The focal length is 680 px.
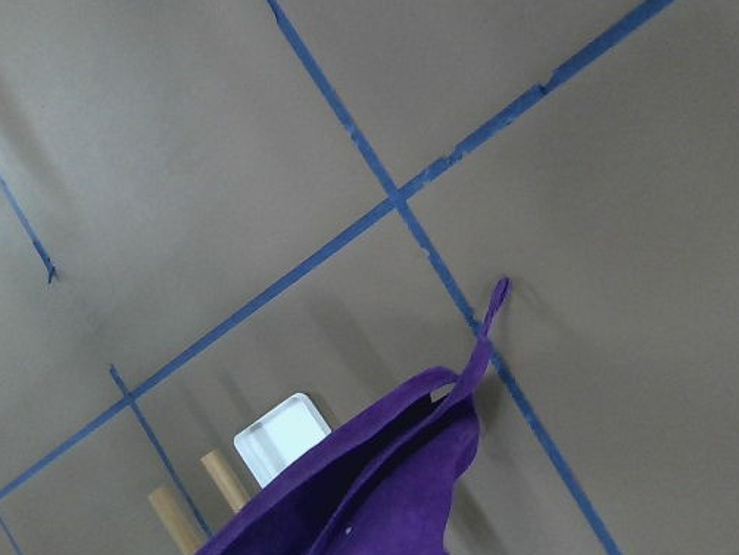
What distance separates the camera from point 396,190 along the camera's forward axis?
19.63 inches

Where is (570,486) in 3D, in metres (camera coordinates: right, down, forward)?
(0.145, 0.151, 0.491)

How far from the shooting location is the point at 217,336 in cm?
63.6

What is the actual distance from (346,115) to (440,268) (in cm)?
13.2

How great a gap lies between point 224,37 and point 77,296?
346mm

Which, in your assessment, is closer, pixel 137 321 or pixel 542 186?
pixel 542 186

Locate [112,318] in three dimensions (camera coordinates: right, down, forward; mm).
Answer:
(-269, 43, 708)

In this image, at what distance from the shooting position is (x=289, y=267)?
569mm

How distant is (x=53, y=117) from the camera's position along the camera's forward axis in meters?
0.670

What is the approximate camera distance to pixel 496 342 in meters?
0.490

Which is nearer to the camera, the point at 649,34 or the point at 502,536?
the point at 649,34

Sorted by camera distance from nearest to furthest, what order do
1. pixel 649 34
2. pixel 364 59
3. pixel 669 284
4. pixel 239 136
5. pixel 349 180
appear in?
pixel 649 34 < pixel 669 284 < pixel 364 59 < pixel 349 180 < pixel 239 136

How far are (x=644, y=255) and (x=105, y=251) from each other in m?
0.509

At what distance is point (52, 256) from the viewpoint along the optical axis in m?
0.732

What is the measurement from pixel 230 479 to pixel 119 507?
0.349m

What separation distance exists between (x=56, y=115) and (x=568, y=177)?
1.642ft

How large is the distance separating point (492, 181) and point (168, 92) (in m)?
0.299

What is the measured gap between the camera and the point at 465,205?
475 millimetres

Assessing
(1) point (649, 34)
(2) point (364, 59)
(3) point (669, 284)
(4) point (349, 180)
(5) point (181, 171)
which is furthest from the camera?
(5) point (181, 171)

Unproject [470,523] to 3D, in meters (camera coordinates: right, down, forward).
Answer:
(0.081, 0.198, 0.544)

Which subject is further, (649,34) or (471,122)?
(471,122)

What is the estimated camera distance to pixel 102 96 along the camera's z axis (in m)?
0.627

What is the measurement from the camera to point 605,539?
488 mm
